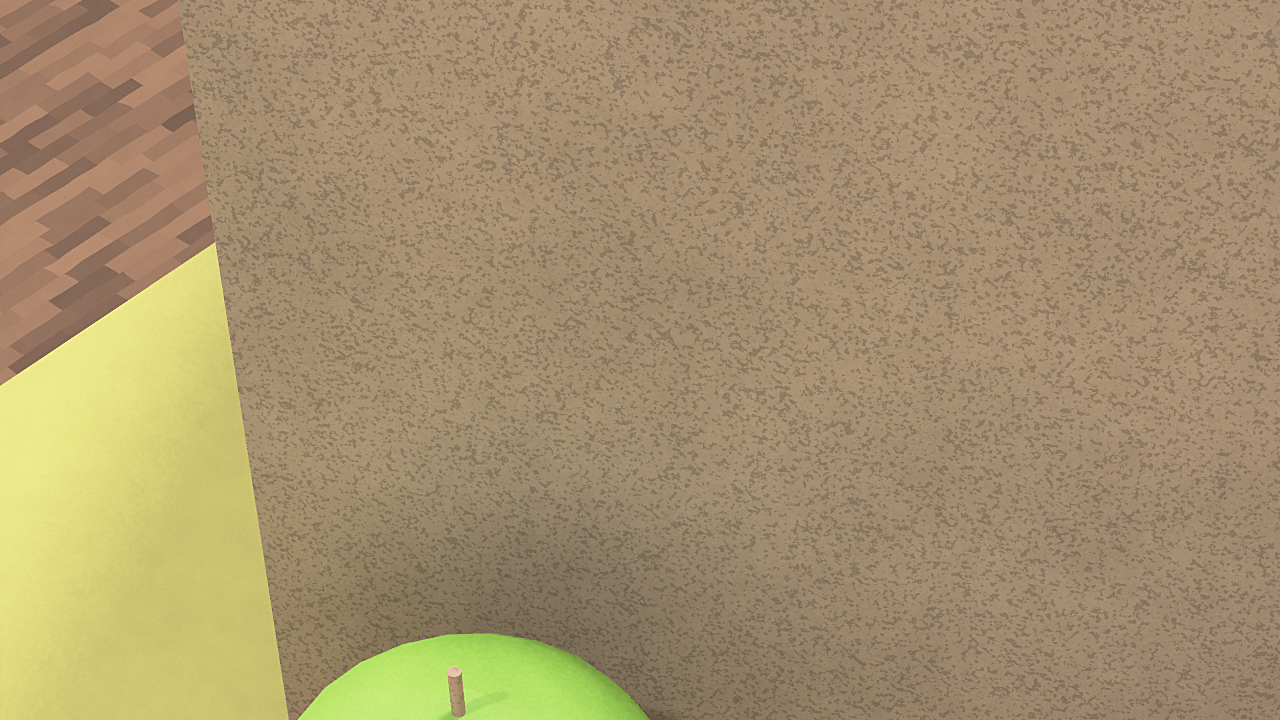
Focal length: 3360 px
1. Which one is more in the foreground, point column 851, row 331 or point column 206, row 471? Tell me briefly.
Point column 851, row 331, it seems.
2. depth of point column 1141, row 95
Answer in a sentence.
That's 0.524 m.
3. In this picture, how far from the camera is point column 432, row 375? Tell me briefly.
Somewhere near 0.600 m.
4. From where this photo was taken, how far away is point column 1141, row 553? Tell me briefly.
0.587 m, roughly.
5. Quick one: depth of point column 960, row 690? Answer in a sentence.
Its depth is about 0.621 m.
